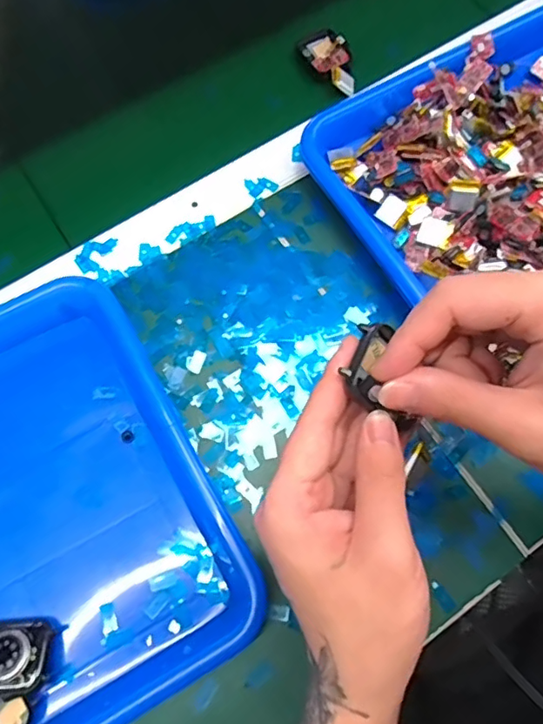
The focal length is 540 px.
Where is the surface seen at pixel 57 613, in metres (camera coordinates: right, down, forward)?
(-0.124, 0.147, 0.313)

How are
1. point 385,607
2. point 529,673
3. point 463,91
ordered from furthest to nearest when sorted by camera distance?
point 463,91
point 529,673
point 385,607

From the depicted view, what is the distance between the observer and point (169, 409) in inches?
12.94

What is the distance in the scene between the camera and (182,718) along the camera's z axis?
0.299 metres

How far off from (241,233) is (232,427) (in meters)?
0.143

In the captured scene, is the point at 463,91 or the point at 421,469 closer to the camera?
the point at 421,469

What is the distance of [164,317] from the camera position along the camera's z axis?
373mm

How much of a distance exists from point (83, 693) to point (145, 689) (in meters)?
0.036

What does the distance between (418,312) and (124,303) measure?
23.0 centimetres

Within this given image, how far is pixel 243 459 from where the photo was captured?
1.129 feet

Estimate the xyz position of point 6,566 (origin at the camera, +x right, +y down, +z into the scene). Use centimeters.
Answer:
(-15.8, 12.2, 32.1)

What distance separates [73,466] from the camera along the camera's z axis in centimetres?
34.2

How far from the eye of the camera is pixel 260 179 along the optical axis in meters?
0.408

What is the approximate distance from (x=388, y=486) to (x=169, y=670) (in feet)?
0.590

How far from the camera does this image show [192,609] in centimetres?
31.2

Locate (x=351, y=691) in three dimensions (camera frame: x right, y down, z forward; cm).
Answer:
(3.1, 12.9, 21.0)

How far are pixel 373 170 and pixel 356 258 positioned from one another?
65 mm

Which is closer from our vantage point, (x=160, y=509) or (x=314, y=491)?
(x=314, y=491)

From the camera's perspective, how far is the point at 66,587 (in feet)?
1.036

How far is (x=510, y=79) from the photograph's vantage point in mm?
425

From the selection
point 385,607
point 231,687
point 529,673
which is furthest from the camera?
point 529,673

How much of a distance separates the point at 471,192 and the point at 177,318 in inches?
8.47

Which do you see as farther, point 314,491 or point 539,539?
point 539,539
